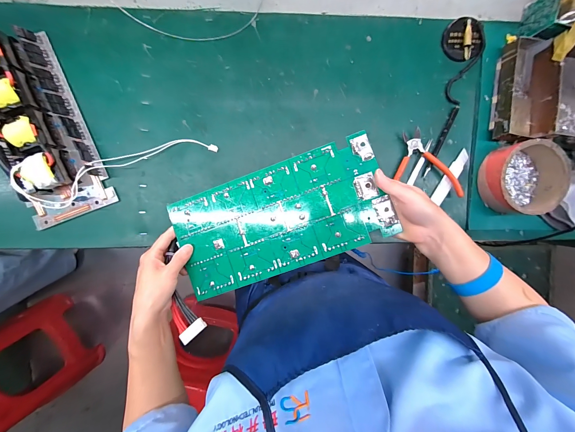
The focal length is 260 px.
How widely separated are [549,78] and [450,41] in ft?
0.541

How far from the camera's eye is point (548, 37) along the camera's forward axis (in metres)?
0.416

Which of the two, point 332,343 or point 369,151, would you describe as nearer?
point 332,343

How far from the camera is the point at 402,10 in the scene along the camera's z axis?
44.1 cm

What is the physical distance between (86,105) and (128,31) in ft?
0.455

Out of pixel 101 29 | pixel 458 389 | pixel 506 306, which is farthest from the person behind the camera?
pixel 101 29

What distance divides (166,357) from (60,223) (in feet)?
0.997

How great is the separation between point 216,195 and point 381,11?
42.0 centimetres

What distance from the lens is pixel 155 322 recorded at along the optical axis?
1.032 ft

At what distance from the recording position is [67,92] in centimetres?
41.9

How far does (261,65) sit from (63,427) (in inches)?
68.71

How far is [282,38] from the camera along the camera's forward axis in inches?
17.17

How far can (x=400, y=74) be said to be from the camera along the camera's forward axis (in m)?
0.456

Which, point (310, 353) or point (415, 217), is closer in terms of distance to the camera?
point (310, 353)

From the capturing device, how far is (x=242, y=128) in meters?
0.442

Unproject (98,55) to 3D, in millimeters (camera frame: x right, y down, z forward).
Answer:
(-311, -264, 422)

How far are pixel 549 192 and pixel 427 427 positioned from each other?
1.641ft

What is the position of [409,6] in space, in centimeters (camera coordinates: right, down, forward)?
(21.0, -36.1, 44.1)

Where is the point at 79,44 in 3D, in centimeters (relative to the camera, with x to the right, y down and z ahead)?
(-34.1, -28.0, 41.8)

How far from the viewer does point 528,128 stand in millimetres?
434

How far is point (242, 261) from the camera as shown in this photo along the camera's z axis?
34.7 centimetres

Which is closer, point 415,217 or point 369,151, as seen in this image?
point 415,217

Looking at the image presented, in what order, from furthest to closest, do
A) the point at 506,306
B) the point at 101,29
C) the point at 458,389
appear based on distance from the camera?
the point at 101,29, the point at 506,306, the point at 458,389
